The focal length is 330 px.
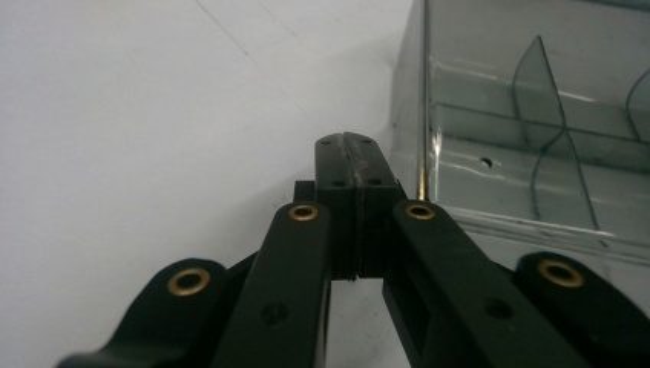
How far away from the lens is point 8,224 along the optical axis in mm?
119

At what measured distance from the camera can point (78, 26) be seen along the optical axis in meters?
0.179

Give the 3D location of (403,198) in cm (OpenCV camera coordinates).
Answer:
(2.1, 0.4, 8.7)

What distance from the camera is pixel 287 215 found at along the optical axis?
7.7 centimetres

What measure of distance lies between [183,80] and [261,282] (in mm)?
140

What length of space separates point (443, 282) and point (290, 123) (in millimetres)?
115

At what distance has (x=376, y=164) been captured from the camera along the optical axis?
9.4cm

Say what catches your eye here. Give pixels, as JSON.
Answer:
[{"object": "box wall", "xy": [417, 115]}]

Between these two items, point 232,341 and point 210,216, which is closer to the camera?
point 232,341

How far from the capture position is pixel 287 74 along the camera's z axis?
0.172 metres

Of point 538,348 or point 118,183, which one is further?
point 118,183

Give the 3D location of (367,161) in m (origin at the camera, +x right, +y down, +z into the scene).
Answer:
(0.012, -0.007, 0.096)

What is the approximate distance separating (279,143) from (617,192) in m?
0.155

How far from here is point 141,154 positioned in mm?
139

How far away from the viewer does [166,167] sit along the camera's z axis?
0.449ft

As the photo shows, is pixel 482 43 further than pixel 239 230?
Yes

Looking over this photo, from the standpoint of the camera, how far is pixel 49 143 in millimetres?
138

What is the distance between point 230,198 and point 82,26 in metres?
0.139
